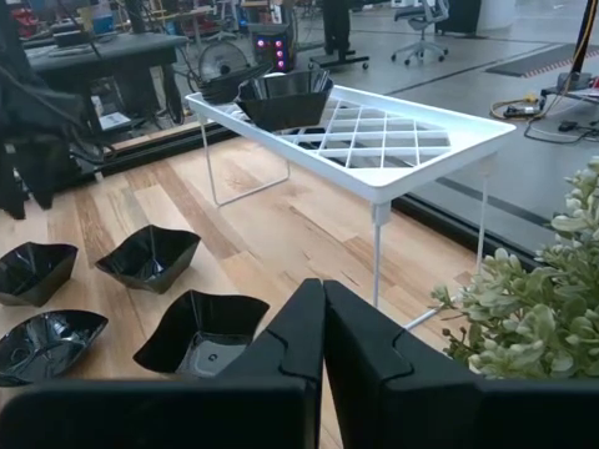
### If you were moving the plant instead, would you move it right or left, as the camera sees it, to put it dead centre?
left

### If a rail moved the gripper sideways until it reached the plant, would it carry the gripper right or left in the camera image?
right

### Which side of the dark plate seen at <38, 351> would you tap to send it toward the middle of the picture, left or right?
left

